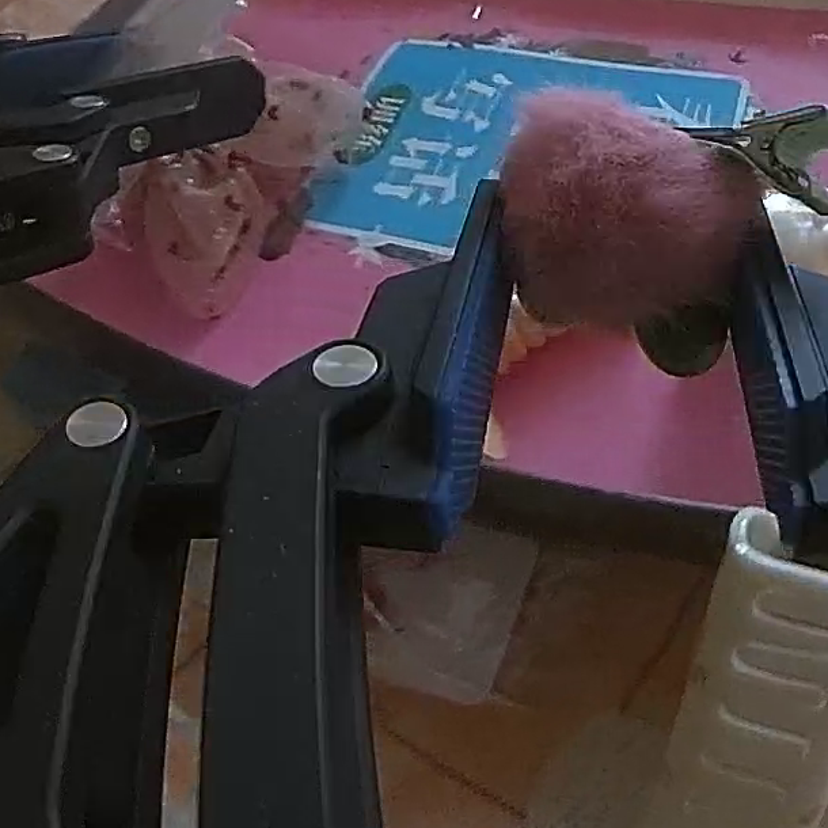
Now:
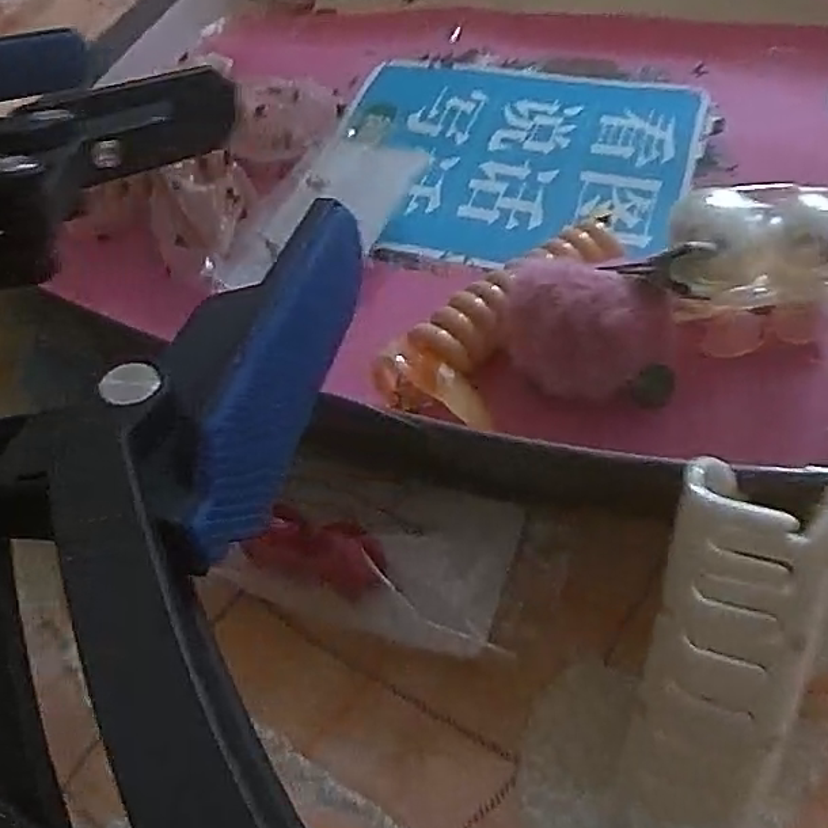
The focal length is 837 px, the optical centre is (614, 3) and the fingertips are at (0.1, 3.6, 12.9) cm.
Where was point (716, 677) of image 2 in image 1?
[753, 748]
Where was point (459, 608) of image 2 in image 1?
[464, 650]
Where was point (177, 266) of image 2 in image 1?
[170, 277]
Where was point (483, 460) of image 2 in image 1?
[502, 494]
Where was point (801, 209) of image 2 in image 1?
out of view
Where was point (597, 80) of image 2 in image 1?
[628, 66]
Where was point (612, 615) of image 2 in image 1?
[632, 663]
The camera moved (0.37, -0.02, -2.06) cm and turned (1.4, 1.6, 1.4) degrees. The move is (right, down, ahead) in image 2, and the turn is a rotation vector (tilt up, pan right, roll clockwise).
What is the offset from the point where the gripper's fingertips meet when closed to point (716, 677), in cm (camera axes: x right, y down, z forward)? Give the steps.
Match in image 1: (753, 748)
Lens distortion: too large to triangulate
Depth ~ 10.1 cm
Right of the camera ~ 1.6 cm
Down from the camera ~ 10.8 cm
From the fingertips = (right, down, depth) - fingertips = (1.6, 10.8, 10.1) - (0.1, 3.6, 12.9) = (1.5, 7.2, -2.8) cm
Between the fingers? no
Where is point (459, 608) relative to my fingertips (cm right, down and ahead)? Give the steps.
Match in image 1: (464, 650)
Lens distortion: too large to triangulate
Depth ~ 13.5 cm
Right of the camera ~ -3.2 cm
Down from the camera ~ 12.3 cm
From the fingertips = (right, down, depth) - fingertips = (-3.2, 12.3, 13.5) - (0.1, 3.6, 12.9) = (-3.3, 8.7, 0.6) cm
Between the fingers? no
